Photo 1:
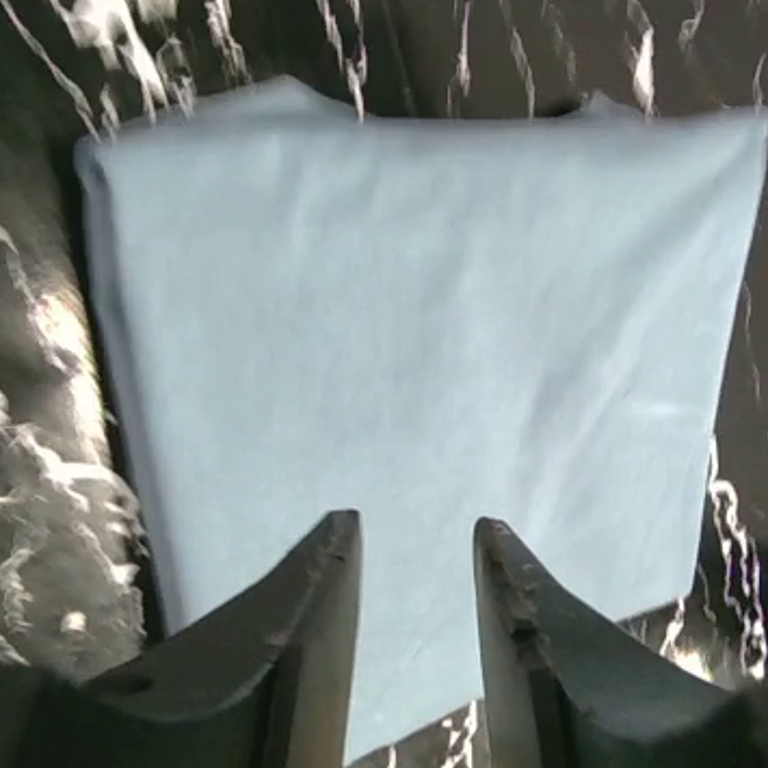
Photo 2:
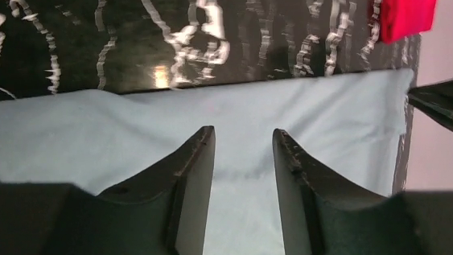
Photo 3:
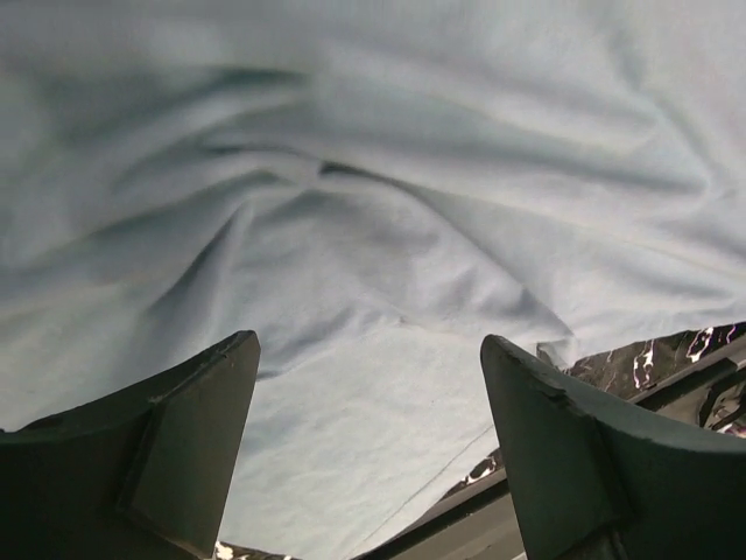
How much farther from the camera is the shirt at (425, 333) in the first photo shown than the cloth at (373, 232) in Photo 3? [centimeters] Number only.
10.6
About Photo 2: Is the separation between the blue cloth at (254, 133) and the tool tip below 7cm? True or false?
False.
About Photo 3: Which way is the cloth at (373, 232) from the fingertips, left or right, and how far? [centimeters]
right 0.1
